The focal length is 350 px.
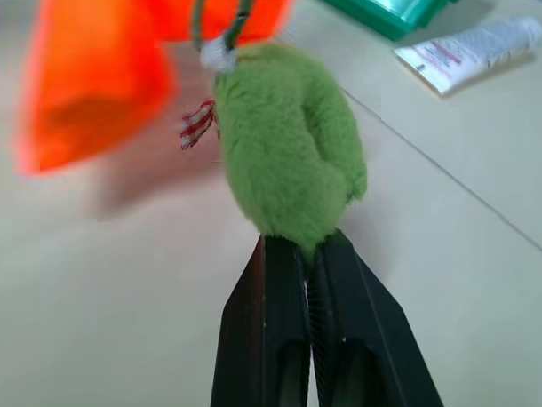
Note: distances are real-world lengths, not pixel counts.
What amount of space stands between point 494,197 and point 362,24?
204mm

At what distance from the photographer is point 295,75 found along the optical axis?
0.294ft

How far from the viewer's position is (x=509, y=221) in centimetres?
24.2

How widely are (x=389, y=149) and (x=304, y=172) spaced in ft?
0.649

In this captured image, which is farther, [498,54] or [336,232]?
[498,54]

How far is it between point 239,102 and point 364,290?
1.92 inches

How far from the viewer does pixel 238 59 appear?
0.088 meters

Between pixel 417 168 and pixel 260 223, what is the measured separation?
0.206 meters

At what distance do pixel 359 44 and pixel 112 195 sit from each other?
264mm

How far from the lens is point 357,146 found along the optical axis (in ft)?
0.345

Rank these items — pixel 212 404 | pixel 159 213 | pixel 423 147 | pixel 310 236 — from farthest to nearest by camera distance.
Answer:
pixel 423 147
pixel 159 213
pixel 310 236
pixel 212 404

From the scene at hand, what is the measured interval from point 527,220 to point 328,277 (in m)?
0.244

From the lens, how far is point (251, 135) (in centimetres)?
7.7

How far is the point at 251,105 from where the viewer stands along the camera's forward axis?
0.079m

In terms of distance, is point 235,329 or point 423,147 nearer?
point 235,329

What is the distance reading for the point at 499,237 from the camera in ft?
0.759

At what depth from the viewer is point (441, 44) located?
32.1cm

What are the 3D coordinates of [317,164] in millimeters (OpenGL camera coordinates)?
(11, 9, -82)

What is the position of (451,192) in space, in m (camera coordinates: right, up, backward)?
(0.126, 0.008, -0.245)

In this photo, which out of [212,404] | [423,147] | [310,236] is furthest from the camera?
[423,147]

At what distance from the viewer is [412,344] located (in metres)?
0.062

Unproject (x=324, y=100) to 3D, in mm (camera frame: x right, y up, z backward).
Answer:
(15, 29, -98)
